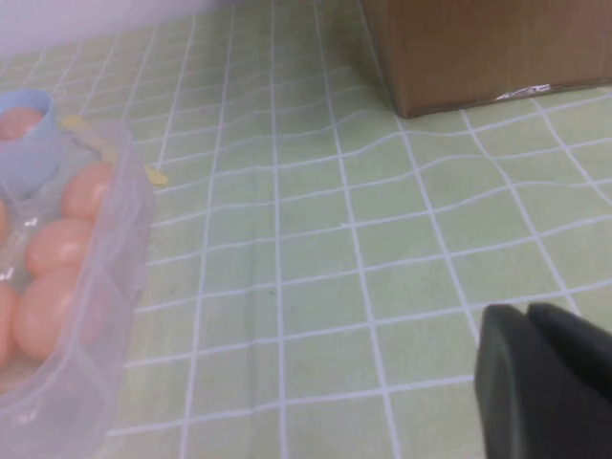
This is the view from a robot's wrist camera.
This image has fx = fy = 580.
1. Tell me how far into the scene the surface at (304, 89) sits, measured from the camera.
19.7 inches.
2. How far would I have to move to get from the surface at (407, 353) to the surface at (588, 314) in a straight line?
3.3 inches.
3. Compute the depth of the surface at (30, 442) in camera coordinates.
10.0 inches.
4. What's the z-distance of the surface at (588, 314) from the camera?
10.6 inches.
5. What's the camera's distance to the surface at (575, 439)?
2.7 inches.
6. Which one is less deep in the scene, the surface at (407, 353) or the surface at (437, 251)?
The surface at (407, 353).
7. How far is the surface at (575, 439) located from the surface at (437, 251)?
10.1 inches.
